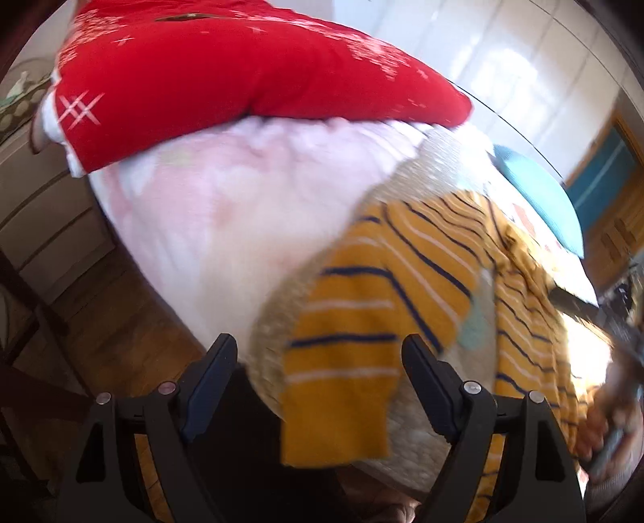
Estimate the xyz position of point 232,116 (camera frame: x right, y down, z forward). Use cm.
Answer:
(-9.2, -16.2, 21.3)

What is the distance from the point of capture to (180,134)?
18.4cm

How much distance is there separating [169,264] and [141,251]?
0.217ft

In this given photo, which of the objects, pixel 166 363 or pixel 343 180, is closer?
pixel 343 180

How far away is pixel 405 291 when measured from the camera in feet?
0.51

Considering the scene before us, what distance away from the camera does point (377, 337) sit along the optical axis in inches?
5.27

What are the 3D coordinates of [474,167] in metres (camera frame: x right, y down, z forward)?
(0.370, -0.244, 0.468)

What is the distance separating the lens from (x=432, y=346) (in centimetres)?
13.7

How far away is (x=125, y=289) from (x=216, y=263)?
2.008 ft

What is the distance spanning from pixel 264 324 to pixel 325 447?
0.278 feet

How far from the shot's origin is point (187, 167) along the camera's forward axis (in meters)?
0.17

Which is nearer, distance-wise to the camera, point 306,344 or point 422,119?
point 306,344

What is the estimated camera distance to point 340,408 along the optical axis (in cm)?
11.9

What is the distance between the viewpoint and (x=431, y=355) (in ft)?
0.29

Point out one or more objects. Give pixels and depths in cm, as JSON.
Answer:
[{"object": "bed", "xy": [226, 225], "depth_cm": 16.6}]

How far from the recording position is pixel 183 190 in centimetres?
16.9

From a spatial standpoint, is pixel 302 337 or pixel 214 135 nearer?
pixel 302 337

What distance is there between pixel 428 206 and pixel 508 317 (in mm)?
142
